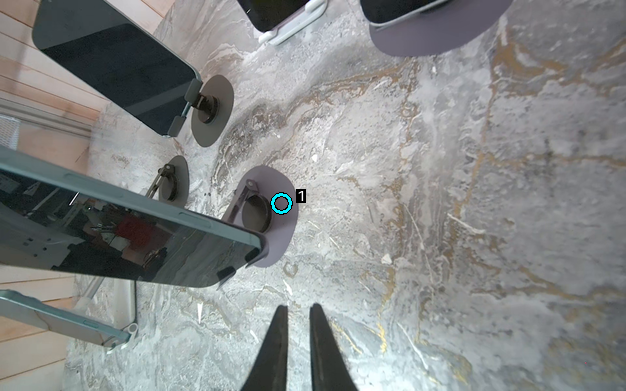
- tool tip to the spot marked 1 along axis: 0.103 metres
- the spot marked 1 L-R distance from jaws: left: 0.012 metres
